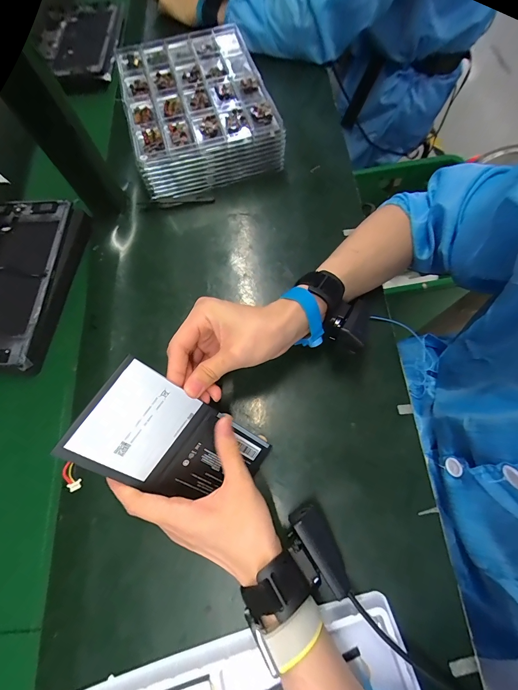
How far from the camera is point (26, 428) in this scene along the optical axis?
1.313ft

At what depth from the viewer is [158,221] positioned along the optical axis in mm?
445

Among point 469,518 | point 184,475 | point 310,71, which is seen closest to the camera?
point 184,475

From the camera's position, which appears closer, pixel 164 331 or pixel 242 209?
pixel 164 331

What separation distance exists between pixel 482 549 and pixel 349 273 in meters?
0.30

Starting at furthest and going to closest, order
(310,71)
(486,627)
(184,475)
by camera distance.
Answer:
(310,71), (486,627), (184,475)

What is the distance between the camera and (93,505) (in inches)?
12.55

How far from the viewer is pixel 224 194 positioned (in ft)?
1.54

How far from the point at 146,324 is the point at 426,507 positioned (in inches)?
14.77

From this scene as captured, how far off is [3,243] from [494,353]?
63.3cm

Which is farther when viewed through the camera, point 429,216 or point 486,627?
point 486,627

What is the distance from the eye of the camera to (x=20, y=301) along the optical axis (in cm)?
39.4

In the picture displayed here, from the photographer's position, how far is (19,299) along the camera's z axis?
396 mm

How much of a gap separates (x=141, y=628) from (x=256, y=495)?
17.1cm

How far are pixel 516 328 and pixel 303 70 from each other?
542 millimetres

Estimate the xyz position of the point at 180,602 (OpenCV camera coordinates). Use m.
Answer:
(-0.075, 0.247, 0.292)

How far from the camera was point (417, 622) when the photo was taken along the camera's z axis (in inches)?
10.92

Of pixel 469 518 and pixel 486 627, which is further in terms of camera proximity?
pixel 486 627

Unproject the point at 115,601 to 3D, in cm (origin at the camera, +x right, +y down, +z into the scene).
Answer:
(-13.5, 24.2, 28.8)

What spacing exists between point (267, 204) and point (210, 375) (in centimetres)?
29.6

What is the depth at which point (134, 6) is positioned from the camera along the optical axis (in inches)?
27.34

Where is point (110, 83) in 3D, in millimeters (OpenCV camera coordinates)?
(-267, -471, 548)

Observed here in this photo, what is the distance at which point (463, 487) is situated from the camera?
0.33 metres
